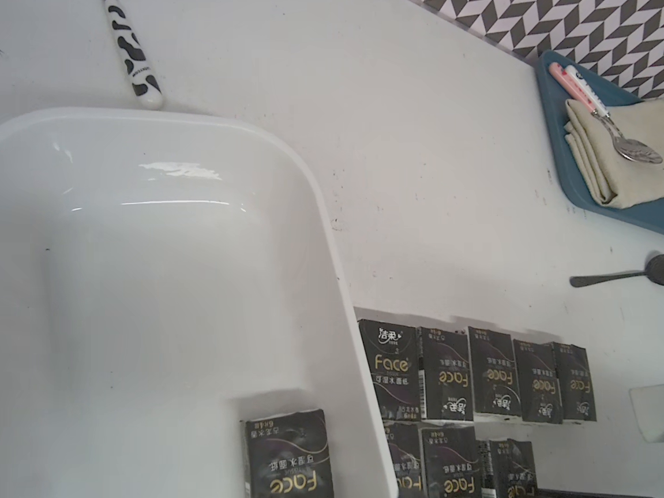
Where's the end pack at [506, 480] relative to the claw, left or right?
right
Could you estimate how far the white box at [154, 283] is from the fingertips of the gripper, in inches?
6.9 inches
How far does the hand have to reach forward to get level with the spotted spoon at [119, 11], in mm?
262 millimeters
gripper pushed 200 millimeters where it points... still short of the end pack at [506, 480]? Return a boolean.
false
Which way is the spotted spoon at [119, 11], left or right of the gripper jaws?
left
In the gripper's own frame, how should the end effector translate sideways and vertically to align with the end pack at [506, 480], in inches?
right: 5.7 inches, then down: 6.6 inches
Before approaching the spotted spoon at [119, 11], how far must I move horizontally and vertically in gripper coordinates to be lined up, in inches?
left: 5.3 inches, then up: 4.6 inches
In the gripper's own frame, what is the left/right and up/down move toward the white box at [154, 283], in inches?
left: 3.7 inches, then down: 1.1 inches
